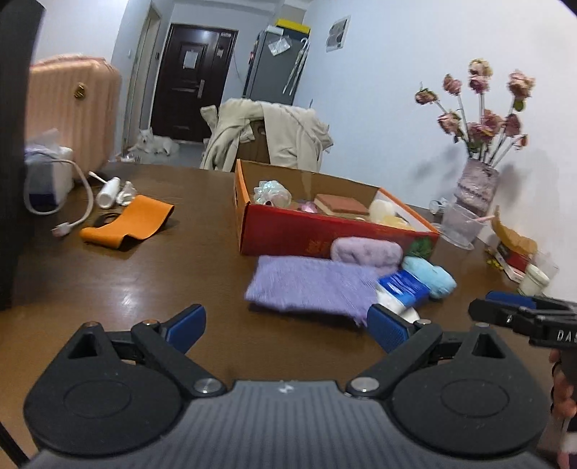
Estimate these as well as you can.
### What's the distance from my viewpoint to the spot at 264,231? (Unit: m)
0.321

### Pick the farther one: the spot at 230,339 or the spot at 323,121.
spot at 323,121

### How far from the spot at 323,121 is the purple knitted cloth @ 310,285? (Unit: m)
2.089

